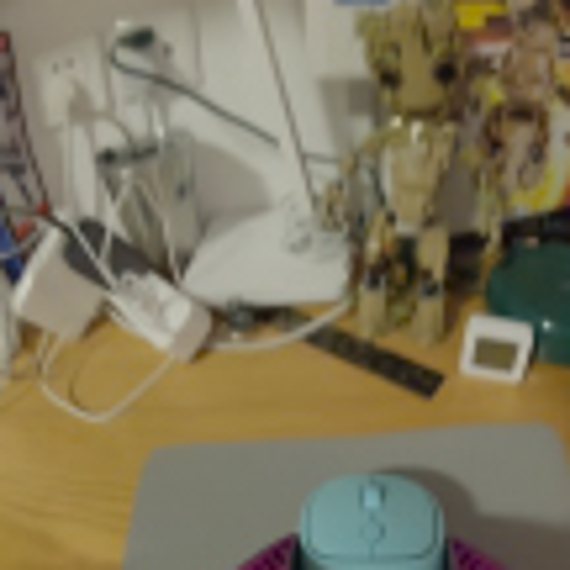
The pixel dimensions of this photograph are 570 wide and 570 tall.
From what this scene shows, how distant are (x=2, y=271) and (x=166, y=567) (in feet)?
1.197

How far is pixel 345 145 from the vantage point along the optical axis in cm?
42.3

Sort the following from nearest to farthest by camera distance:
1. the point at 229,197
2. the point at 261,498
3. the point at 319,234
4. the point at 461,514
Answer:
the point at 461,514, the point at 261,498, the point at 319,234, the point at 229,197

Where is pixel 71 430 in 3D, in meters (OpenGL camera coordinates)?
(-0.163, -0.099, -0.305)

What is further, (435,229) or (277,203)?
(277,203)

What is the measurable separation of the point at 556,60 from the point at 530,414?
0.276m

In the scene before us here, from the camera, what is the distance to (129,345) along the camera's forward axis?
37.2cm

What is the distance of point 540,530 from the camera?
0.190 m

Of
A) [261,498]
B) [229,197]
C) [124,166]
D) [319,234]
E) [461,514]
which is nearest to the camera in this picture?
[461,514]

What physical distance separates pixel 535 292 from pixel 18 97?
20.99 inches

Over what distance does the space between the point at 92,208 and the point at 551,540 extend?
20.57 inches

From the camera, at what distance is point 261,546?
0.703ft

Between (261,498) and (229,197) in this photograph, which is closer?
(261,498)

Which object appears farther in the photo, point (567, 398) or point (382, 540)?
point (567, 398)

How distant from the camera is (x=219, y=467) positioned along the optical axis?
0.858 ft

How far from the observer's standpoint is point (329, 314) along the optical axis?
35.1 cm

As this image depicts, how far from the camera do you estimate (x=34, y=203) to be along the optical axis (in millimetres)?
465

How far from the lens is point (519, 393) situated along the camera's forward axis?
0.885 ft

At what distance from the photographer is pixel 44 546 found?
0.748 ft

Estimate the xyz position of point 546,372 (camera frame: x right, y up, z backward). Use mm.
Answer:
(180, -56, -280)

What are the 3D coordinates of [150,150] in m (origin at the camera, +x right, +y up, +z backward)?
(-0.126, 0.126, -0.401)

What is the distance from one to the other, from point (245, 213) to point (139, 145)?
0.134m

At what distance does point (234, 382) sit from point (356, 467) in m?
0.110
